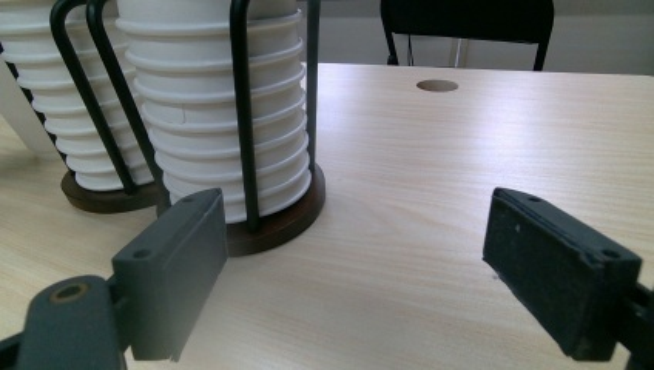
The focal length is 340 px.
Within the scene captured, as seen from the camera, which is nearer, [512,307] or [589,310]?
[589,310]

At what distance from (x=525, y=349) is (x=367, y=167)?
0.154m

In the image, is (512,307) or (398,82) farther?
(398,82)

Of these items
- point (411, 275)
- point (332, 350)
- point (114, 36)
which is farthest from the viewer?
point (114, 36)

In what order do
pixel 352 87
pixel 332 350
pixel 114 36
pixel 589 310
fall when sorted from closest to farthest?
pixel 589 310 → pixel 332 350 → pixel 114 36 → pixel 352 87

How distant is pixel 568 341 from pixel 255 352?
0.112 meters

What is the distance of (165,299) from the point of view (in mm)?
67

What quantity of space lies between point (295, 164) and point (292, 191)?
0.054ft

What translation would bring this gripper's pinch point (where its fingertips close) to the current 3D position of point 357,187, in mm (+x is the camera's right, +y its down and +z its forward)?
(13, -5, 122)

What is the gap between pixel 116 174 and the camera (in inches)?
8.67

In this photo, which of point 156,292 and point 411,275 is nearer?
point 156,292

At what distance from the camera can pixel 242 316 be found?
15.3 centimetres

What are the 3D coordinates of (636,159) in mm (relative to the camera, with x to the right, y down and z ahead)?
(227, -18, 244)

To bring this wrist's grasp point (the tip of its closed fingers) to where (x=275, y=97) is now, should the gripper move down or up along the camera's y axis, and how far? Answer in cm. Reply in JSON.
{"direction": "up", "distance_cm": 4.8}

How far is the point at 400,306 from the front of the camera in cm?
15.3

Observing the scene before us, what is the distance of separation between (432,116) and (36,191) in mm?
344

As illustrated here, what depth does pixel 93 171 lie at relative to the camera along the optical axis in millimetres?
217

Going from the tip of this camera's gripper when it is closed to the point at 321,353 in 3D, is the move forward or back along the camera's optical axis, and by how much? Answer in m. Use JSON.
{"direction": "forward", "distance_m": 0.024}

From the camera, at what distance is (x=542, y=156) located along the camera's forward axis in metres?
0.256

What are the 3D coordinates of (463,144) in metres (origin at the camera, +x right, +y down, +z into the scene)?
(0.114, -0.034, 0.279)

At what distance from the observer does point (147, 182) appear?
229 millimetres

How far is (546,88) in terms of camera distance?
1.244 feet

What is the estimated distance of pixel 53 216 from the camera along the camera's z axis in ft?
0.743

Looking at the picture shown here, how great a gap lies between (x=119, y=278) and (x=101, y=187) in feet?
0.637

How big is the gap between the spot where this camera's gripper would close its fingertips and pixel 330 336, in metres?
0.066

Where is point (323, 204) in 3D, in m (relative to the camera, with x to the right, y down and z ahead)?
(-0.002, 0.013, 0.214)

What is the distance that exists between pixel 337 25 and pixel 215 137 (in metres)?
1.527
